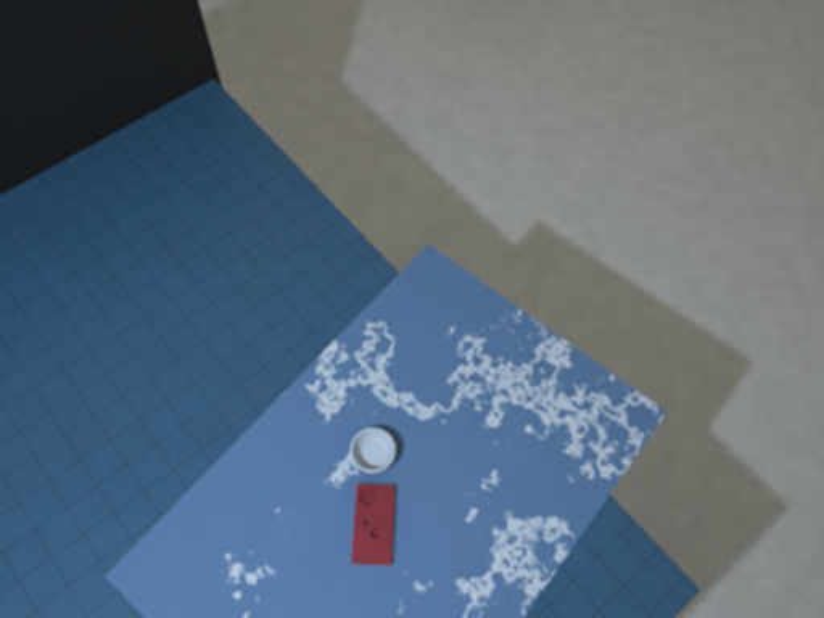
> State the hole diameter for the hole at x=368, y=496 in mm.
About 24 mm.
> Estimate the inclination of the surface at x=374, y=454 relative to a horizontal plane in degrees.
About 0°.
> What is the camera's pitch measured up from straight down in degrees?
About 28°.
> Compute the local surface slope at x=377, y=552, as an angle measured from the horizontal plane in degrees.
About 0°.
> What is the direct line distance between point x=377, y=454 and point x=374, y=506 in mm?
About 73 mm.
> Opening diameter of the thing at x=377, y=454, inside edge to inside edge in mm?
About 56 mm.
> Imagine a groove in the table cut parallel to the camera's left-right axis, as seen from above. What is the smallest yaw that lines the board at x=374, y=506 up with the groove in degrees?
About 88°.
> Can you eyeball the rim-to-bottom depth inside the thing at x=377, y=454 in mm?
About 24 mm.
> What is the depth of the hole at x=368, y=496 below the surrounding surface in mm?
About 5 mm.
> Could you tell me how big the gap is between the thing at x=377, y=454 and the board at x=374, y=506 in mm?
About 15 mm.
